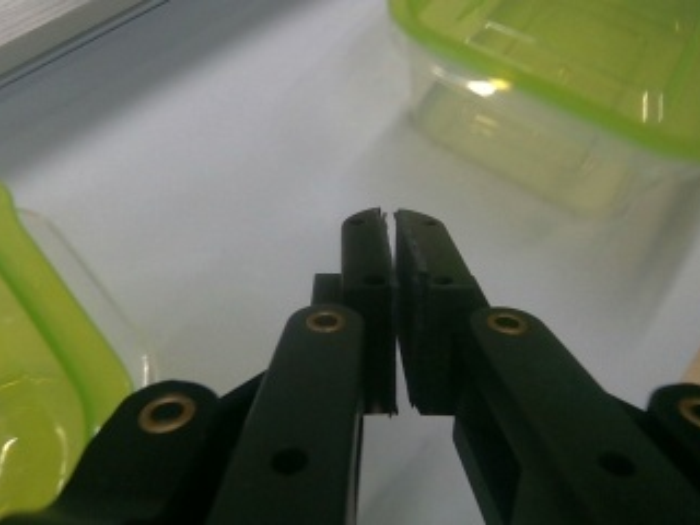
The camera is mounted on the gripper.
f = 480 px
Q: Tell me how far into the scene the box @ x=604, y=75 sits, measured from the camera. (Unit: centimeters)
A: about 20.5 cm
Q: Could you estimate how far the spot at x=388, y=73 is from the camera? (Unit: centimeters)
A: about 20.1 cm
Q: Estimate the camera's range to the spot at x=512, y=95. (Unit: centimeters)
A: about 19.4 cm
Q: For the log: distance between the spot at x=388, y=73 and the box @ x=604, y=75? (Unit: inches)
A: about 3.7 in
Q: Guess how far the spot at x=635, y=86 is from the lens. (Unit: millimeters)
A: about 202 mm
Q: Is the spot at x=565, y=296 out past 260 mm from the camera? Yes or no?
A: no
